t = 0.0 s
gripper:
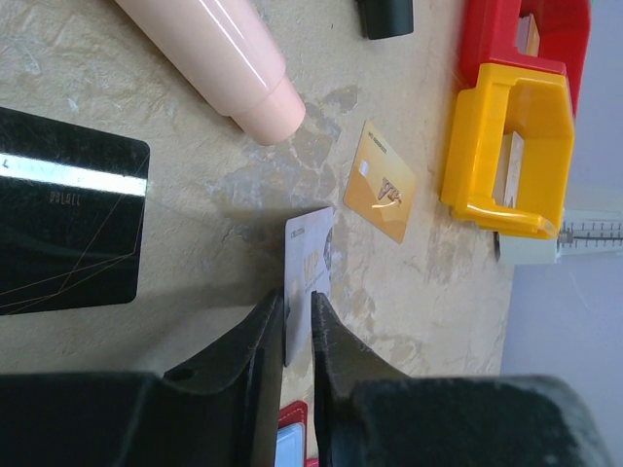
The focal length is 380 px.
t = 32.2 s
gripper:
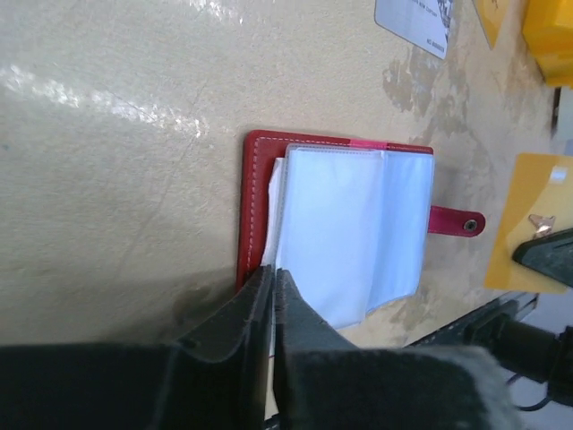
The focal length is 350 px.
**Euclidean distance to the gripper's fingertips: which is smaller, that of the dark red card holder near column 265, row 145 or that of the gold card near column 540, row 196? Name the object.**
The dark red card holder.

